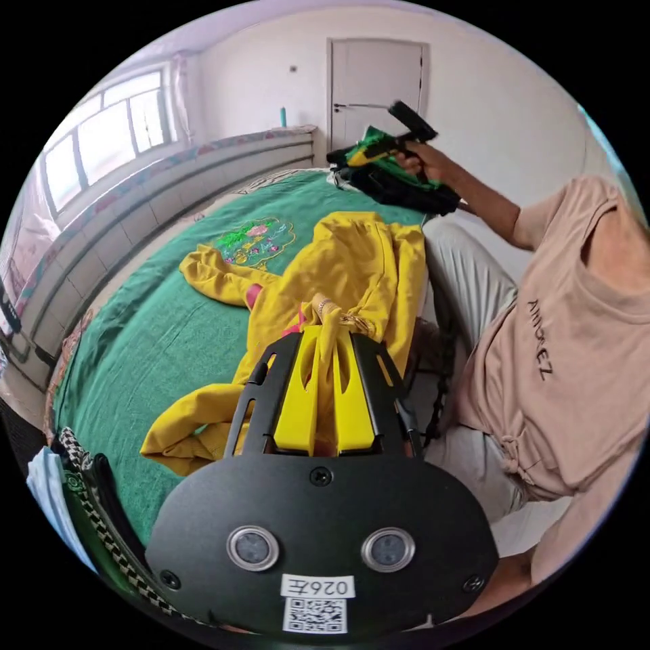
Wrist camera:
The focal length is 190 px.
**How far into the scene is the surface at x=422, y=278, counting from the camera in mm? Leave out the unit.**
366

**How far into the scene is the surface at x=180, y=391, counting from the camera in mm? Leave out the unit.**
234

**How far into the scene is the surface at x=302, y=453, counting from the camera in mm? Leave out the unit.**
61

